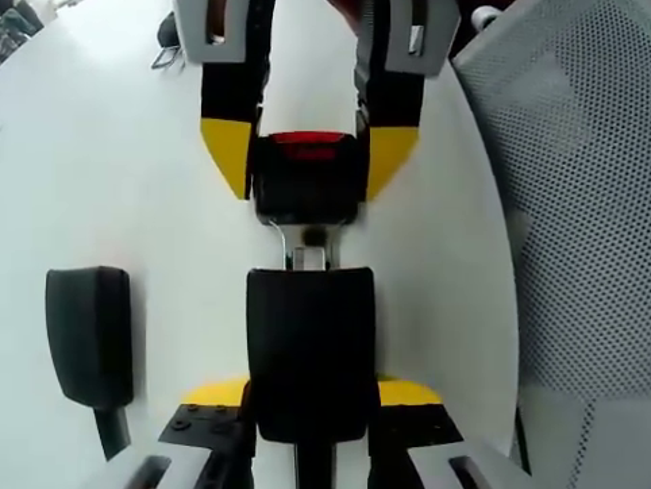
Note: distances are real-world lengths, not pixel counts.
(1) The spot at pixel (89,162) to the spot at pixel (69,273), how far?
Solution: Roughly 9.9 cm
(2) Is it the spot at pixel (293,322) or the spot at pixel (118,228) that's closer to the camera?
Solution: The spot at pixel (293,322)
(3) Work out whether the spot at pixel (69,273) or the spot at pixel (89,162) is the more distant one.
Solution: The spot at pixel (89,162)
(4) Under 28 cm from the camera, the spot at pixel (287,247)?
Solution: Yep
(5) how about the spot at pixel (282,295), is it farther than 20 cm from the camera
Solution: Nope
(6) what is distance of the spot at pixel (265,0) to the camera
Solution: Roughly 6.9 cm
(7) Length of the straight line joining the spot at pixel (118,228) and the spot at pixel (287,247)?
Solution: Roughly 10.5 cm
